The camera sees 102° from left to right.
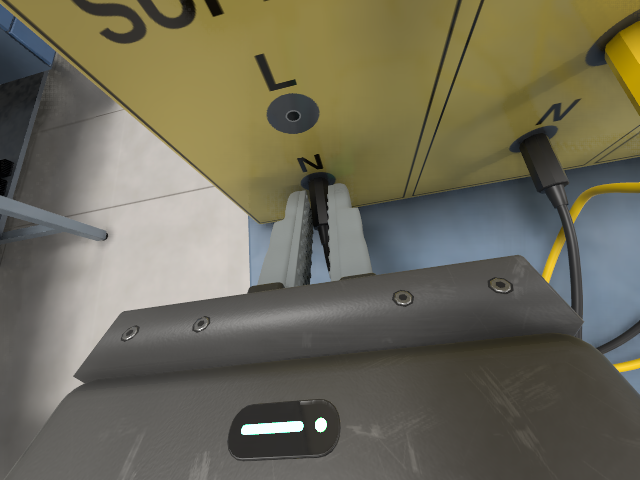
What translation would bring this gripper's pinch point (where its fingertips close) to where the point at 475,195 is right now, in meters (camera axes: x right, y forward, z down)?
(0.113, 0.037, -0.011)

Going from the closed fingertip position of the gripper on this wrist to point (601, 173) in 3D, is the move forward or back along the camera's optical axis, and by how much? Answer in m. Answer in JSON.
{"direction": "forward", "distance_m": 0.026}

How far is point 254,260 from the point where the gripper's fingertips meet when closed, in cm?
8.4

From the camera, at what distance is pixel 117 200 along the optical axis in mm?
1253

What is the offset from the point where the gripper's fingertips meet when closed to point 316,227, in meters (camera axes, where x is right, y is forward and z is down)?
(-0.002, -0.005, 0.015)

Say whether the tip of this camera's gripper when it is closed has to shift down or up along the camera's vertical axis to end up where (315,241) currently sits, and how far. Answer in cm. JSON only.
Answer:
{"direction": "down", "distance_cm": 2.3}

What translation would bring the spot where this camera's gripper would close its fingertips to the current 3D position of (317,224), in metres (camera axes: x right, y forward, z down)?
(-0.002, -0.007, 0.013)

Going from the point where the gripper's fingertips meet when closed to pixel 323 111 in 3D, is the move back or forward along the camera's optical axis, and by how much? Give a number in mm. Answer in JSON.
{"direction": "back", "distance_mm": 46}

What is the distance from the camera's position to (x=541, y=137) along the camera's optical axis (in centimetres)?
13.4

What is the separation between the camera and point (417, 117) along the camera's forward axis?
11.5cm

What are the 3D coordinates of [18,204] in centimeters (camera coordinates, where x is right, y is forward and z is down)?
(-104.3, 89.1, -12.3)

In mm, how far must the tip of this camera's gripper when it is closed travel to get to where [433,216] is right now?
91

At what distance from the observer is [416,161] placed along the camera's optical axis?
14.8cm

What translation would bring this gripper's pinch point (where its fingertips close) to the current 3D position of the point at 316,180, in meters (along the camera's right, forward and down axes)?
(-0.002, 0.000, -0.013)

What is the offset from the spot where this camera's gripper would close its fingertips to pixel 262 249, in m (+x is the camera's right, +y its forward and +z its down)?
(-0.046, 0.055, 0.030)

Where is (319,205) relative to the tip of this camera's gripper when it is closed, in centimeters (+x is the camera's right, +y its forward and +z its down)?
(-0.1, -0.5, 0.2)

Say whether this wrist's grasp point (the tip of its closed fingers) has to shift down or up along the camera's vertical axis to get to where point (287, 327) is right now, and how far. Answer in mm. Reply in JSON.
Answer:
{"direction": "down", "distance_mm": 42}

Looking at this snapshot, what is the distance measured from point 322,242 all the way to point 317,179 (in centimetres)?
3.8
